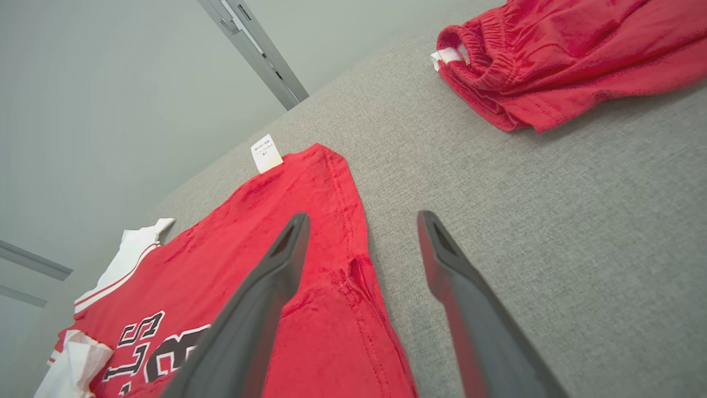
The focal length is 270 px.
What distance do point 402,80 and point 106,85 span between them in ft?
2.32

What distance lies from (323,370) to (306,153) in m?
0.18

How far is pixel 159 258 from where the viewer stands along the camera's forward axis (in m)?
0.32

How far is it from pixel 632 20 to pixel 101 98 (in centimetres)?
91.4

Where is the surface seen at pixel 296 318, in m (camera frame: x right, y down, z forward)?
(-0.038, 0.081, 0.181)

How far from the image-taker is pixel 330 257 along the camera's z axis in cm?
20.1

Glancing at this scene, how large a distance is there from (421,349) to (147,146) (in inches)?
33.44

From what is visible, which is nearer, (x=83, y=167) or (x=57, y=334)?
(x=57, y=334)

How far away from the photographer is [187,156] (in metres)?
0.76

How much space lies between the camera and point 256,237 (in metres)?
0.25

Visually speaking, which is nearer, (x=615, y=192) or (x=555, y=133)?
(x=615, y=192)

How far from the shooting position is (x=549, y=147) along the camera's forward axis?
0.18 metres

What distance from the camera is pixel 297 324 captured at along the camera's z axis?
0.589 ft

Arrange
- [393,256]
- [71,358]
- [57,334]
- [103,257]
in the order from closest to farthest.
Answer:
[393,256] < [71,358] < [57,334] < [103,257]

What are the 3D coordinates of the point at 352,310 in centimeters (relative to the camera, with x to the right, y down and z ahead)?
(-0.1, 6.9, 16.6)

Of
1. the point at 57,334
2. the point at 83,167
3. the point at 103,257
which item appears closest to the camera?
the point at 57,334

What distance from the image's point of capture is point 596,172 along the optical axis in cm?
15.7

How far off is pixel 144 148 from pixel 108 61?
220 mm

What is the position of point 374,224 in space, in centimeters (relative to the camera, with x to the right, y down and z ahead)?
(1.6, 2.1, 20.8)

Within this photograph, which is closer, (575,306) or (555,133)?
(575,306)

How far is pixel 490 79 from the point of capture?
18.5 cm

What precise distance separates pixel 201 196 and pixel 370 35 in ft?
1.87

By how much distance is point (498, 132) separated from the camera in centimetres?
20.4
